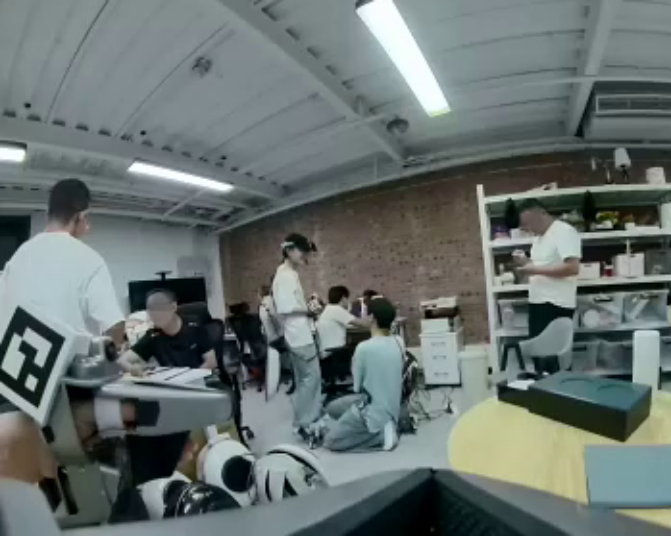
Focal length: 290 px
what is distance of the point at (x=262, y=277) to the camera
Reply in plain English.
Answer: The depth of the point at (x=262, y=277) is 16.5 ft.
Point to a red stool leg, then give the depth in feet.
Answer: There isn't a red stool leg in this view.
